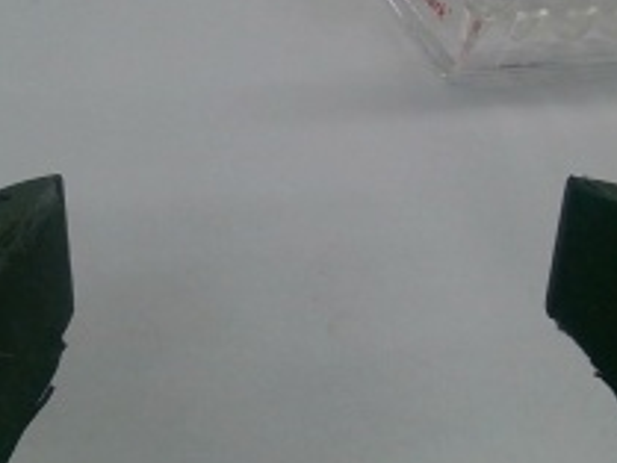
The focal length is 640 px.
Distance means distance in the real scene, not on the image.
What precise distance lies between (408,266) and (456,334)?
2.5 centimetres

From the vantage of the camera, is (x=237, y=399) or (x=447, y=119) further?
(x=447, y=119)

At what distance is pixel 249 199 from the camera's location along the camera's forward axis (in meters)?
0.21

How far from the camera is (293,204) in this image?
0.21m

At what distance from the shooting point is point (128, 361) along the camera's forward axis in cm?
16.4

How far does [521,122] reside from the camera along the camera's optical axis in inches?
10.29

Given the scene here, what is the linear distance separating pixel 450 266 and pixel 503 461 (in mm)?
60

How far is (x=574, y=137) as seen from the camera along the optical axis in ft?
0.86

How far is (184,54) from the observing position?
0.25 metres

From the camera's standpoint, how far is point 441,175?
23.3cm

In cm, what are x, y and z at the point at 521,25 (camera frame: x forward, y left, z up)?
(26.5, -8.5, 8.4)

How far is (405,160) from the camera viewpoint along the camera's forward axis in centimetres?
23.4

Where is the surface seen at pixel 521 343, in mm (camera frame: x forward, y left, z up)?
(194, -61, -32)

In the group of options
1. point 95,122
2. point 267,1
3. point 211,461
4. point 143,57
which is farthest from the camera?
point 267,1

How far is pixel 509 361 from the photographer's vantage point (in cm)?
18.9

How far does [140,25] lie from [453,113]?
13.1 centimetres

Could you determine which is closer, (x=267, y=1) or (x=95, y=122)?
(x=95, y=122)

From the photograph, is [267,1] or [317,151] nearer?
[317,151]

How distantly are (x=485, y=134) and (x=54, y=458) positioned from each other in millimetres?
189

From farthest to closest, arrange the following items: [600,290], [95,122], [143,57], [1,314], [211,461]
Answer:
[143,57], [95,122], [211,461], [600,290], [1,314]

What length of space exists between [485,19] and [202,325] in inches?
6.47

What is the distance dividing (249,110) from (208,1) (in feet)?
0.24

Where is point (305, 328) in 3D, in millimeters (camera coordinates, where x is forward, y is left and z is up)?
(182, 1, -27)
